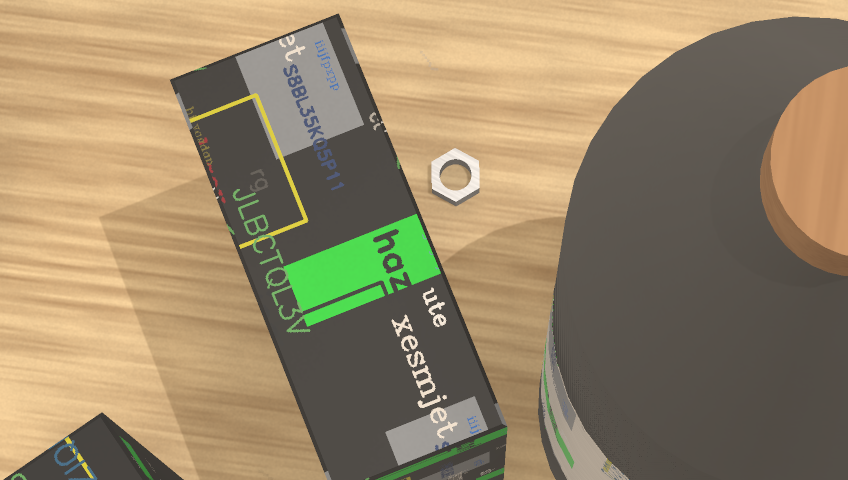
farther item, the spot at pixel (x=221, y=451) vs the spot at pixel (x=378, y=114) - The spot at pixel (x=221, y=451).
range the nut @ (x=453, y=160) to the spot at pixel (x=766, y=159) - 12.2 inches.
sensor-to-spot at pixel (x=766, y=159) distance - 16.0 inches.
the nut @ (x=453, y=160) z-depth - 28.1 inches.
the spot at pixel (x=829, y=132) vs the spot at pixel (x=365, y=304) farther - The spot at pixel (x=365, y=304).
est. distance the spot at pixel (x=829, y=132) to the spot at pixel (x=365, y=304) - 6.0 inches.
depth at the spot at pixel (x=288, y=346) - 20.8 inches.
